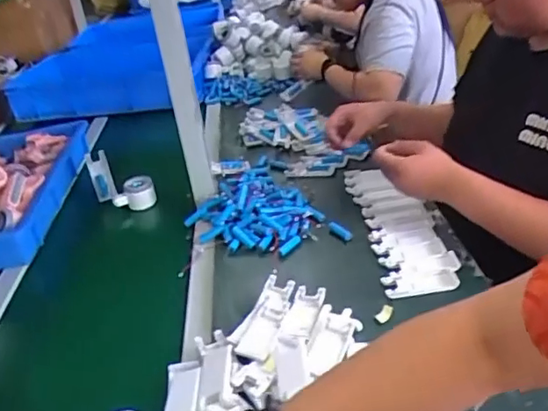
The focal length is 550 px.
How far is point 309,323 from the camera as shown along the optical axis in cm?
74.9

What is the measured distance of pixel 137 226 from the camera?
1150 mm

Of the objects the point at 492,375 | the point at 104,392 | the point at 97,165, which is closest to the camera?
the point at 492,375

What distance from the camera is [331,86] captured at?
4.736 feet

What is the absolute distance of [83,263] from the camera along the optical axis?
1187 millimetres

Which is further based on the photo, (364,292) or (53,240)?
(53,240)

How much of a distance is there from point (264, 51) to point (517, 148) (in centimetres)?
110.3

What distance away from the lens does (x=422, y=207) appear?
3.177 ft

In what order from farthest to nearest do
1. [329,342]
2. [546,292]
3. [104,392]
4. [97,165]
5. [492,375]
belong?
[104,392] > [97,165] > [329,342] > [492,375] > [546,292]

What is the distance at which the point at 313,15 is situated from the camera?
214.6 centimetres

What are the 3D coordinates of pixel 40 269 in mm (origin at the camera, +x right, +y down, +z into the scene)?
(-498, 136, 1177)

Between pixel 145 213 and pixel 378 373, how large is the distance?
0.82m

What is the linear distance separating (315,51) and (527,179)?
2.673ft

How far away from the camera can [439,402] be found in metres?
0.39

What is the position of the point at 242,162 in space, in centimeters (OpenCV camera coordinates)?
(-6.7, -9.3, 118.3)

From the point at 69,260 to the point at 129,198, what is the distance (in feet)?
0.70

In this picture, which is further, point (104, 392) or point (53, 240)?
point (104, 392)

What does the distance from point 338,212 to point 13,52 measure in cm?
181.3

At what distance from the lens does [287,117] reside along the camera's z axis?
53.53 inches

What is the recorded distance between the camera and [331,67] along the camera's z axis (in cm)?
138.4

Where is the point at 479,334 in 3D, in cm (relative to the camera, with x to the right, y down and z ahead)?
(14.3, 8.9, 38.3)

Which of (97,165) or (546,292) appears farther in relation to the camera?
(97,165)

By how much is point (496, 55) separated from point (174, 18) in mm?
609
